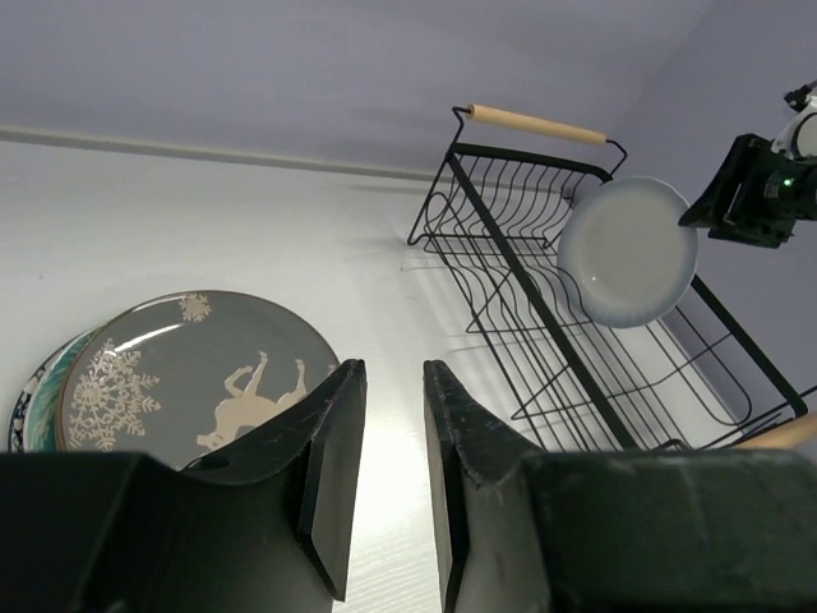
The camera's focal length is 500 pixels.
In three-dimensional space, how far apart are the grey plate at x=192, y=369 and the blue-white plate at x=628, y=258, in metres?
Taking depth into account, the grey plate at x=192, y=369 and the blue-white plate at x=628, y=258 are 0.556 metres apart.
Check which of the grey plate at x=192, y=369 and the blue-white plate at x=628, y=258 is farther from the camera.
Of the grey plate at x=192, y=369 and the blue-white plate at x=628, y=258, the one farther from the camera is the blue-white plate.
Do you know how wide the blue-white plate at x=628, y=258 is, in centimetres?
The true width of the blue-white plate at x=628, y=258 is 17.6 centimetres.
